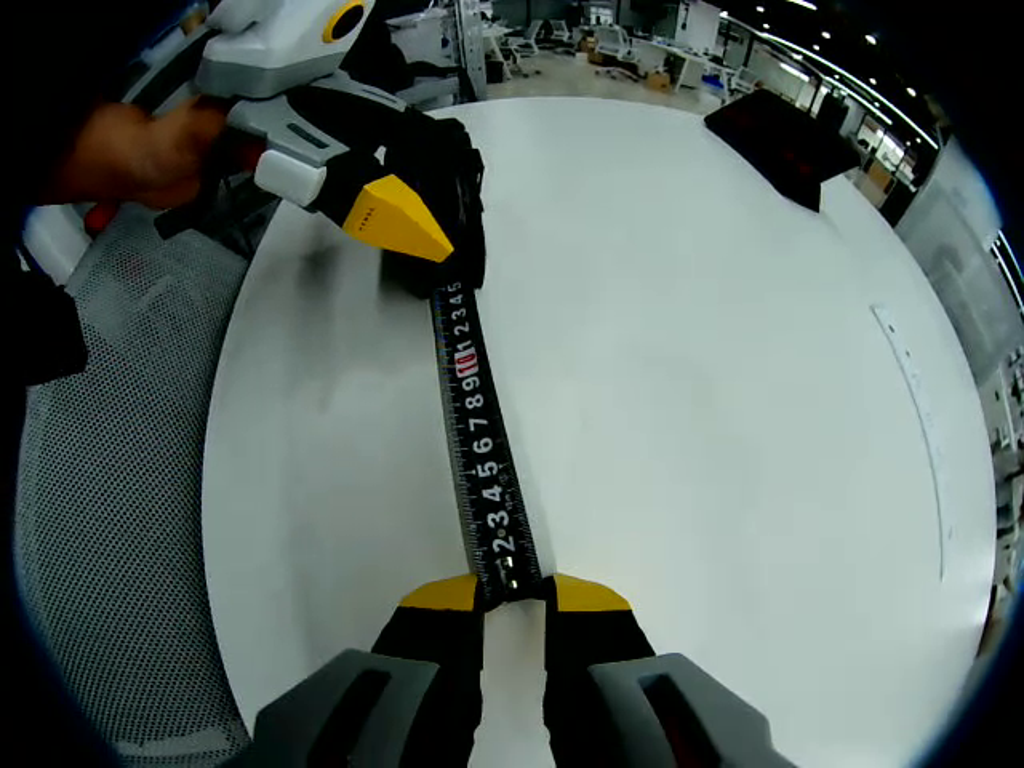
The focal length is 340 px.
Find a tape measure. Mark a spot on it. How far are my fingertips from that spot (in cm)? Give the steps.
Where the fingertips would meet: pixel (525, 562), depth ~ 12.5 cm
Tape measure: pixel (496, 527), depth ~ 11.1 cm
Ahead = object depth - fingertip depth = 11.1 - 12.5 = -1.4 cm
Right of the fingertips ~ -1.0 cm
Down from the fingertips ~ -2.1 cm
Total distance = sqrt(ahead**2 + right**2 + down**2) = sqrt((-1.4)**2 + (-1.0)**2 + (-2.1)**2) = 2.7 cm
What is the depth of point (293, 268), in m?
0.21
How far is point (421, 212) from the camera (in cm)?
12.7
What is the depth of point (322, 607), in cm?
12.2
